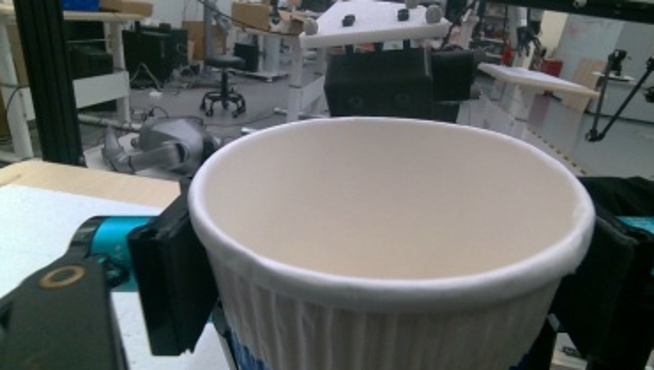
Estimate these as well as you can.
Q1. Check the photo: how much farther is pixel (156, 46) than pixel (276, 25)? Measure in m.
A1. It's 1.1 m deeper.

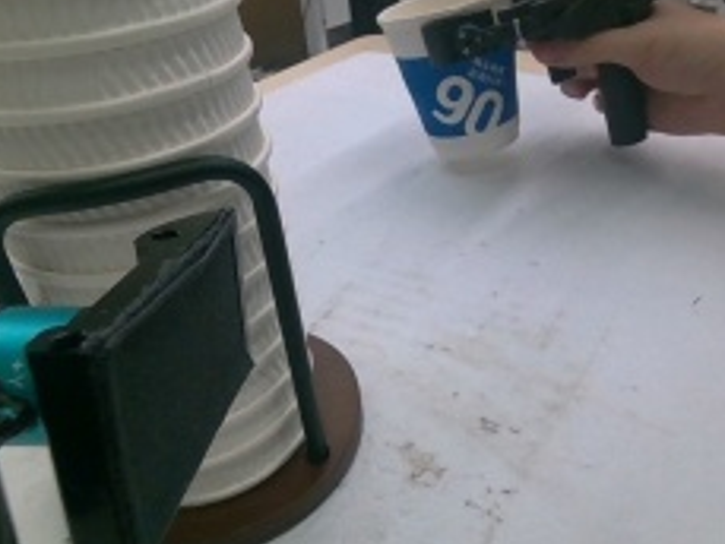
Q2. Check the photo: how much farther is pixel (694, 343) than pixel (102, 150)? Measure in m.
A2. It's 0.1 m deeper.

